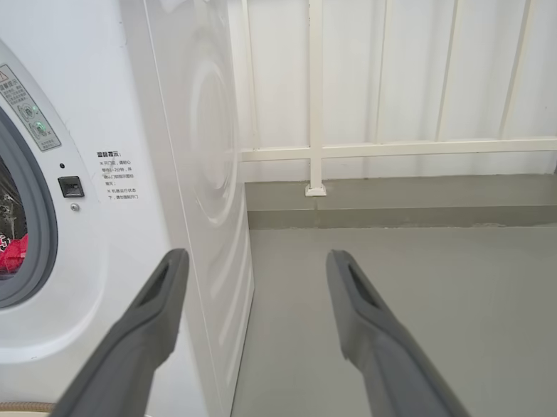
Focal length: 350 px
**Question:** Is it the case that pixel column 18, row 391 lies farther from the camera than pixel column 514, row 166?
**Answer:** No.

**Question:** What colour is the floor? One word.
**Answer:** Grey

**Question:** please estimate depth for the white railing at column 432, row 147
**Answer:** 130.0 cm.

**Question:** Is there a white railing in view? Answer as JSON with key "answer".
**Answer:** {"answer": "yes"}

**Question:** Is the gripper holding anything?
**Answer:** No, it's empty.

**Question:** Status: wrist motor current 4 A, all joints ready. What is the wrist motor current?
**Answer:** The wrist motor current is 4 A.

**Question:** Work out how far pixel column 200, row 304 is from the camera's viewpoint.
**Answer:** 44.4 cm.

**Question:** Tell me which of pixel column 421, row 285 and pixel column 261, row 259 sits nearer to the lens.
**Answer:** Pixel column 421, row 285.

